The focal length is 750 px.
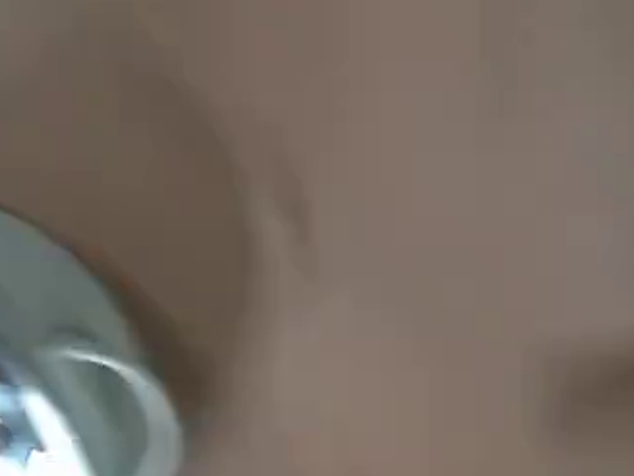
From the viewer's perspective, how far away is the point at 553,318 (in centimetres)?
42.0

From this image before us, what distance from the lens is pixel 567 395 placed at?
428 mm

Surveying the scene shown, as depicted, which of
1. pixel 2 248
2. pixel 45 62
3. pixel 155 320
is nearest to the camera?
pixel 2 248

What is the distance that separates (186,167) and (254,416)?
0.148 metres

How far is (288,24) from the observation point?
0.386 m

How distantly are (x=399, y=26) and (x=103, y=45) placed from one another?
15.1 cm

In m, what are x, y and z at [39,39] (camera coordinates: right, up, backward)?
(-0.144, 0.103, -0.383)

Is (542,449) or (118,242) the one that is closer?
(118,242)

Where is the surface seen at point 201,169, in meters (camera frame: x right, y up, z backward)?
(-0.062, 0.036, -0.398)

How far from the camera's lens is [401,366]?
42.3cm

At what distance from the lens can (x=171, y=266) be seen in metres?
0.408

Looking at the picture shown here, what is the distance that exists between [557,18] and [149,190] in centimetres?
22.6

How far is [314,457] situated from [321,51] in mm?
228

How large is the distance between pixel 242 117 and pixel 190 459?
200mm

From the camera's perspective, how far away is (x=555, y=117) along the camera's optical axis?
15.69 inches

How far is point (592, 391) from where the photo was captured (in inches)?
16.86

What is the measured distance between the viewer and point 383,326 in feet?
1.372

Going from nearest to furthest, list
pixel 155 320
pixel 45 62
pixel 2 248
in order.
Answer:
pixel 2 248 → pixel 45 62 → pixel 155 320

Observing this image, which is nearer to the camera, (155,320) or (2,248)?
(2,248)

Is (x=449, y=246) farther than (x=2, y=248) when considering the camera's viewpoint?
Yes

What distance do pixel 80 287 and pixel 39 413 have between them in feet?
0.320

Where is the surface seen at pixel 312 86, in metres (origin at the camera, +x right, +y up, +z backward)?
(-0.003, 0.078, -0.392)

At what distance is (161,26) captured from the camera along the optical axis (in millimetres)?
384
